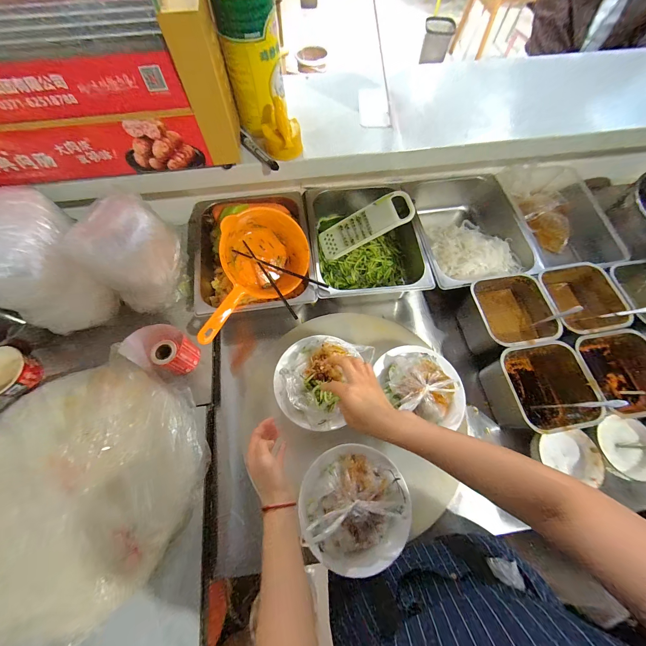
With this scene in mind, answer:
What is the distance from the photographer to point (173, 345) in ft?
1.77

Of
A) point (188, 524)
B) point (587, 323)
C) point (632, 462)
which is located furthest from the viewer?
point (587, 323)

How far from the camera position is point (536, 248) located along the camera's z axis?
65.9 centimetres

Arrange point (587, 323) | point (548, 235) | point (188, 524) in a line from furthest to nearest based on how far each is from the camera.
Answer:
point (548, 235) → point (587, 323) → point (188, 524)

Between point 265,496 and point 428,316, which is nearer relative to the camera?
point 265,496

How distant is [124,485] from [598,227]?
3.825ft

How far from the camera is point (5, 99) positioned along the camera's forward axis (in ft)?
1.30

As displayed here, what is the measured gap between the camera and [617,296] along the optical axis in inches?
23.89

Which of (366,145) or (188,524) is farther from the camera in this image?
(366,145)

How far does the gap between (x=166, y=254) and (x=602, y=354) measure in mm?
958

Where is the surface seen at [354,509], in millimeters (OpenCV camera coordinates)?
(49, 288, 426)

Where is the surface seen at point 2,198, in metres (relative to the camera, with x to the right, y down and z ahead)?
(-0.535, -0.208, 0.463)

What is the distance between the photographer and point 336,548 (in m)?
0.44

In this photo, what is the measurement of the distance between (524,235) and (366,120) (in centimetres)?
46.3

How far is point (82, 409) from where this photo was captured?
50.0cm

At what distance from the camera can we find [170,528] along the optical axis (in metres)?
0.47

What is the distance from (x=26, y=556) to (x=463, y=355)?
2.839 feet

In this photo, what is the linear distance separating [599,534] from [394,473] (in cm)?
28.8

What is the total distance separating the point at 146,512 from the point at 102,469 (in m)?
0.10

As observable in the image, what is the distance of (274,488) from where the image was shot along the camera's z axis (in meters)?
0.38

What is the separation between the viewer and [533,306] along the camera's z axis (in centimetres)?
61.8

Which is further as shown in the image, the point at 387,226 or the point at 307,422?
the point at 387,226

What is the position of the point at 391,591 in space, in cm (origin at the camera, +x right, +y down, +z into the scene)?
(9.7, 37.9, 39.1)
